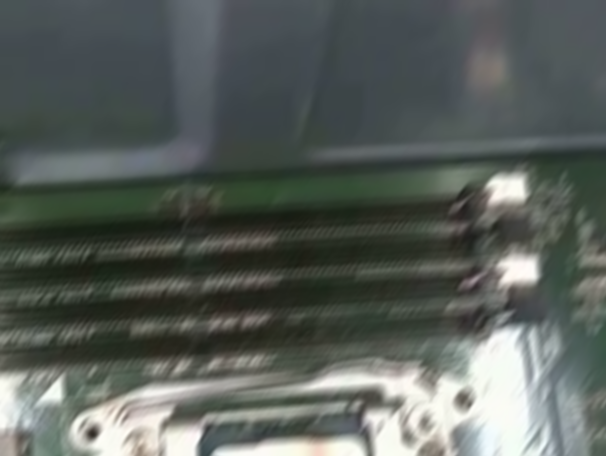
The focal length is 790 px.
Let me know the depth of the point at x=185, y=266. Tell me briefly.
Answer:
20.1 centimetres or so.
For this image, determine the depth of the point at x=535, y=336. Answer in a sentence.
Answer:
The point at x=535, y=336 sits about 20.9 centimetres away.
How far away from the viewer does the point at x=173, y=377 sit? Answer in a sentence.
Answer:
The point at x=173, y=377 sits about 19.4 centimetres away.
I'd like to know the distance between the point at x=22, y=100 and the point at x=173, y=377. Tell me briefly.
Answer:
approx 7.6 centimetres
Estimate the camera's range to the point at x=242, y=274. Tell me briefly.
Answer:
Maybe 20.2 centimetres.
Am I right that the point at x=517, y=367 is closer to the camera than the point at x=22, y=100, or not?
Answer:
no
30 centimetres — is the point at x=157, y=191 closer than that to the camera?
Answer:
yes
